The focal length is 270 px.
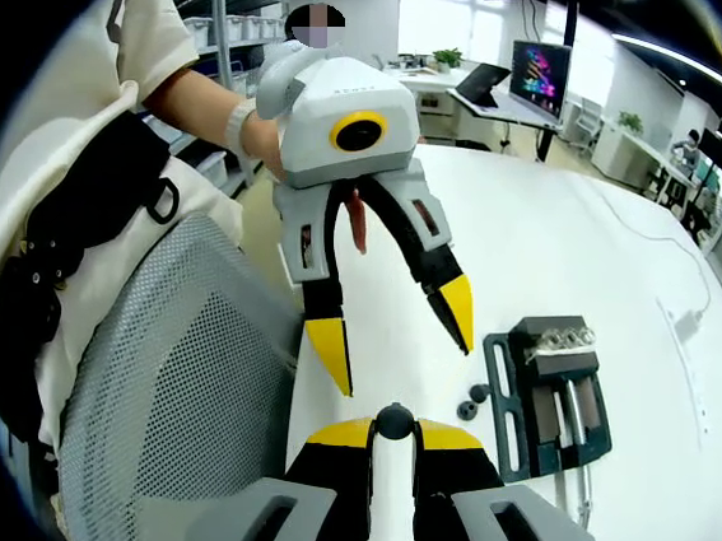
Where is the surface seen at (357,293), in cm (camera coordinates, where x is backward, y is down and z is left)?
(-29.6, 2.5, 0.4)

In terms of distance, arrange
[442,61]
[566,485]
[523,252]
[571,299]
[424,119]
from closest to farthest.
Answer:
[566,485]
[571,299]
[523,252]
[442,61]
[424,119]

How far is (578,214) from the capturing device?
40.0 centimetres

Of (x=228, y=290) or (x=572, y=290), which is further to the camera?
(x=572, y=290)

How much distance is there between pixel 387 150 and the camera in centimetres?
13.6

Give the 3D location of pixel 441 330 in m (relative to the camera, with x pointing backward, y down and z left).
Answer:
(-0.258, 0.060, -0.080)

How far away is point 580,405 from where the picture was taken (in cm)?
15.3

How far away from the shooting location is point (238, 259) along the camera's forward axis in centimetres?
22.4

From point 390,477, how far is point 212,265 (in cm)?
22.8

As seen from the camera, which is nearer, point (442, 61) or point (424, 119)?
point (442, 61)

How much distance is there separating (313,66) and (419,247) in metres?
0.120

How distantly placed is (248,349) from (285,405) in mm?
72

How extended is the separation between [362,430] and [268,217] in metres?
1.751

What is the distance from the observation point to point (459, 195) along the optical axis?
425 mm

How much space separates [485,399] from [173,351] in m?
0.261

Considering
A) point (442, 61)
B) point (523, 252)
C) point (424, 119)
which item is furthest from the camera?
point (424, 119)

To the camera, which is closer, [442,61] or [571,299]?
[571,299]

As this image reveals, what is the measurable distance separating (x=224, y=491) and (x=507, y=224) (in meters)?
0.485

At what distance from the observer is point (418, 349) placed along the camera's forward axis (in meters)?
0.246

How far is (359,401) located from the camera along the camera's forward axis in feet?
0.708

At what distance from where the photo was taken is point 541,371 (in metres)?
0.175

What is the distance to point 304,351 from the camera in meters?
0.251

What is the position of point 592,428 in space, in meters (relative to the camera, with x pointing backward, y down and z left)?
(-0.143, 0.140, -0.206)
